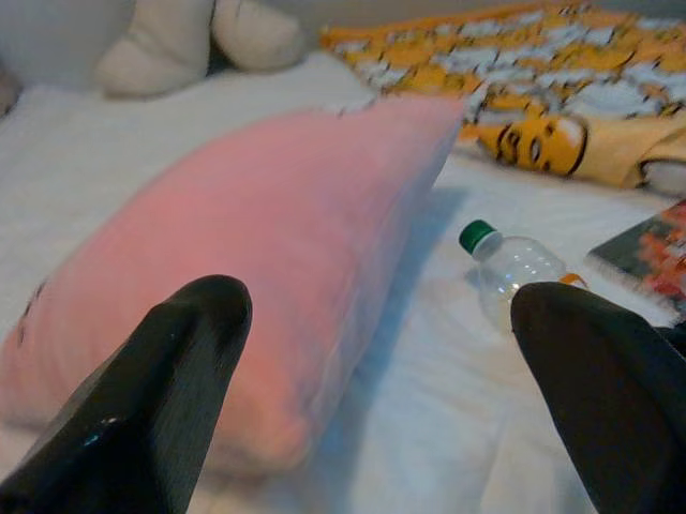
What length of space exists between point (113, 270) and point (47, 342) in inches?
2.44

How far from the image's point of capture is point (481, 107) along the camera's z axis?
2.271ft

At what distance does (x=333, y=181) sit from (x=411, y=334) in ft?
0.457

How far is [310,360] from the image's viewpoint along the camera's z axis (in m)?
0.208

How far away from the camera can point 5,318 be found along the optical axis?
1.348ft

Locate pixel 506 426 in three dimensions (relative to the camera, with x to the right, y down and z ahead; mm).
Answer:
(104, 111, 288)

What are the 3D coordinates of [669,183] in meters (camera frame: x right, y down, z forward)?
(0.333, -0.078, 0.453)

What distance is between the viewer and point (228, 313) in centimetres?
8.8

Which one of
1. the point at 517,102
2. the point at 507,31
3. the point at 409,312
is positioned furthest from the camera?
the point at 507,31

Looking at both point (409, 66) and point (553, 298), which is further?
point (409, 66)

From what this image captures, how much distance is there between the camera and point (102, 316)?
23.3 cm

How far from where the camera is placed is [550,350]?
0.292 ft

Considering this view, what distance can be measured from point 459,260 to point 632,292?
14.5 centimetres

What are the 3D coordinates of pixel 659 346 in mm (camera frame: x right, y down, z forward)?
(48, 14, 68)

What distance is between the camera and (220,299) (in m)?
0.087

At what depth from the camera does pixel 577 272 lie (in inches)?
15.40

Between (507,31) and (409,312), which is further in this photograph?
(507,31)

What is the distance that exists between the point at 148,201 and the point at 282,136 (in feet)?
0.357

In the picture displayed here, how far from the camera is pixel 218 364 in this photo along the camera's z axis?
8.5cm

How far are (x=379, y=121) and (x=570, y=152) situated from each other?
10.33 inches

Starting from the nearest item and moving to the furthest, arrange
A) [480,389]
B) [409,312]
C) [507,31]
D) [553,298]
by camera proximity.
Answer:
1. [553,298]
2. [480,389]
3. [409,312]
4. [507,31]

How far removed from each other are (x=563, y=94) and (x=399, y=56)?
0.393m

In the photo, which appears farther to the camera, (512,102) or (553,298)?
(512,102)
